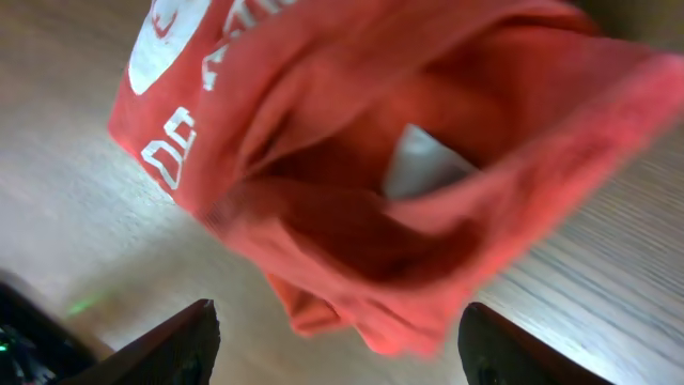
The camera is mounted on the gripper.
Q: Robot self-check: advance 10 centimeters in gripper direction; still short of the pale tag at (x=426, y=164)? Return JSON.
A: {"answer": false}
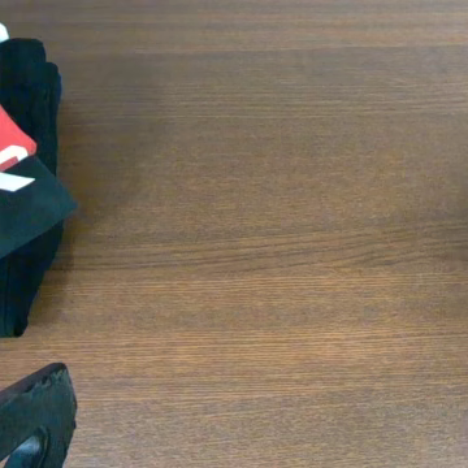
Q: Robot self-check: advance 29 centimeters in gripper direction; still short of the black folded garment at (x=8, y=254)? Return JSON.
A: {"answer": false}
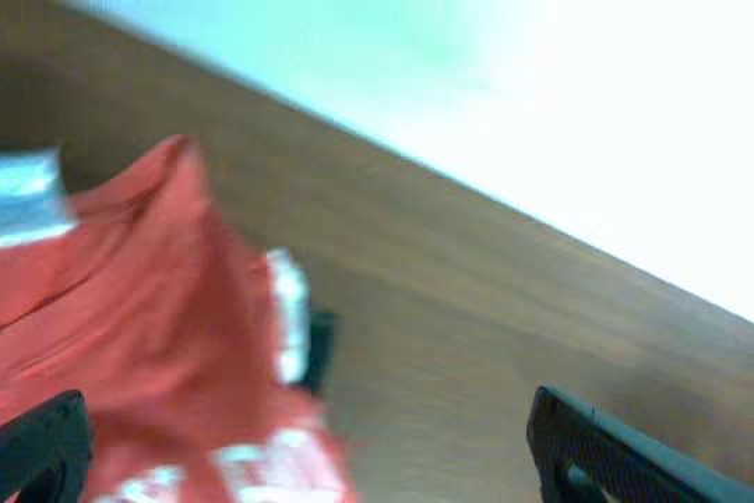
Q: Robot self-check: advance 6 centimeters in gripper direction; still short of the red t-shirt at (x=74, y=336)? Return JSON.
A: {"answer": true}
